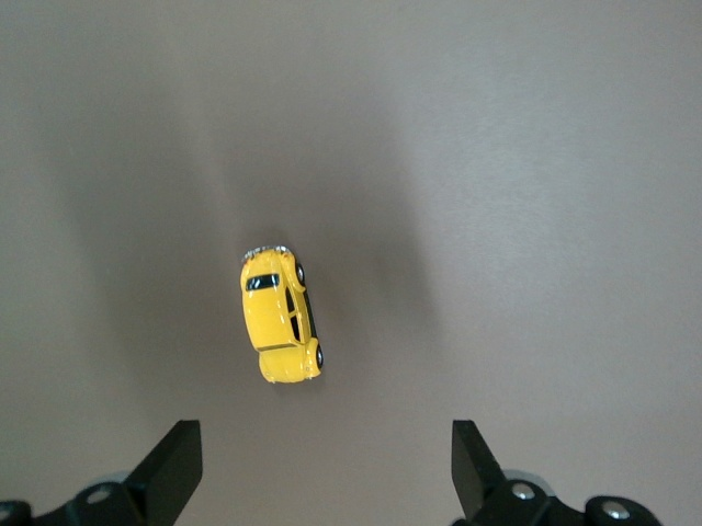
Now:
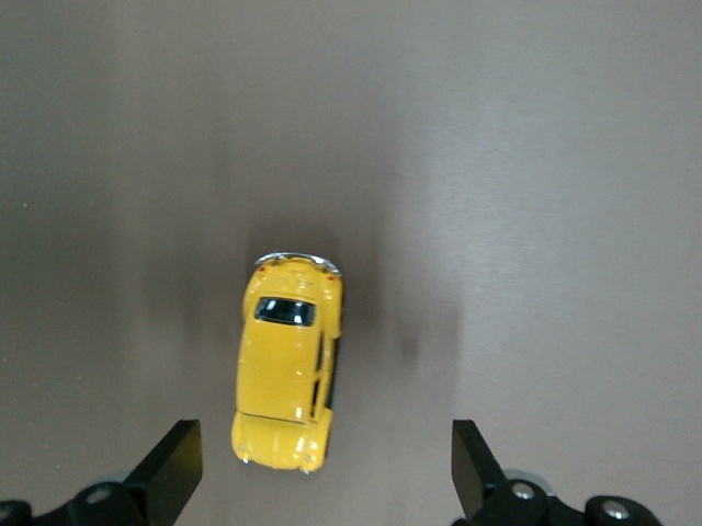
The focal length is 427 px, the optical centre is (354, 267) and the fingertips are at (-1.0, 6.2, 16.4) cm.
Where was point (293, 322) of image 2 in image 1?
[268, 287]
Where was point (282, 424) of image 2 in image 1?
[284, 350]
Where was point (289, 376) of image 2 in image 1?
[275, 318]
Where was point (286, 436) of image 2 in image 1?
[289, 358]
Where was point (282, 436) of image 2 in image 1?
[287, 358]
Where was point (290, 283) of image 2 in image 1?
[262, 265]
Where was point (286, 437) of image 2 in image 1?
[289, 358]
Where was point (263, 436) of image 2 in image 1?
[277, 364]
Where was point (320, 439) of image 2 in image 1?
[312, 356]
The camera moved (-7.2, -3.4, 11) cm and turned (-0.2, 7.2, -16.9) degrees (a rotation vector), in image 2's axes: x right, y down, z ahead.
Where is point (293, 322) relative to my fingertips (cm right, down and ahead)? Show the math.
In image 1: (268, 287)
Lens distortion: small
Without the rotation = (268, 287) rotated by (0.2, -7.2, 16.9) degrees = (209, 251)
Shift in x = 209 - 293 = -84 px
Pixels from centre = 209 - 354 = -145 px
Depth = (focal length * move right - pixels from centre * move ahead) / shift = (427 * (-7.2) - (-145) * 11) / (-84) = (-3074.4 - (-1595)) / (-84) = -1479.4 / (-84) = 17.6 cm
Right of the camera = (x - centre x) * depth / focal length = (293 - 354) * 17.6 / 427 = -2.5 cm
Down from the camera = (y - centre y) * depth / focal length = (322 - 267) * 17.6 / 427 = 2.3 cm
From the fingertips = (right, down, depth) - fingertips = (-2.5, 2.3, 17.6) - (-1.0, 6.2, 16.4) = (-1.5, -3.9, 1.2) cm
Between the fingers? no
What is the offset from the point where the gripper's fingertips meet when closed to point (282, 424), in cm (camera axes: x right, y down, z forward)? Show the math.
In image 1: (284, 350)
Lens distortion: small
Without the rotation = (284, 350) rotated by (0.2, -7.2, 16.9) degrees = (206, 318)
Shift in y = 318 - 424 = -106 px
Pixels from centre = 318 - 267 = 51 px
Depth = (focal length * move down - pixels from centre * move ahead) / shift = (427 * (-3.4) - 51 * 11) / (-106) = (-1451.8 - 561) / (-106) = -2012.8 / (-106) = 19.0 cm
Right of the camera = (x - centre x) * depth / focal length = (282 - 354) * 19.0 / 427 = -3.2 cm
Down from the camera = (y - centre y) * depth / focal length = (424 - 267) * 19.0 / 427 = 7.0 cm
From the fingertips = (right, down, depth) - fingertips = (-3.2, 7.0, 19.0) - (-1.0, 6.2, 16.4) = (-2.2, 0.8, 2.6) cm
Between the fingers? no
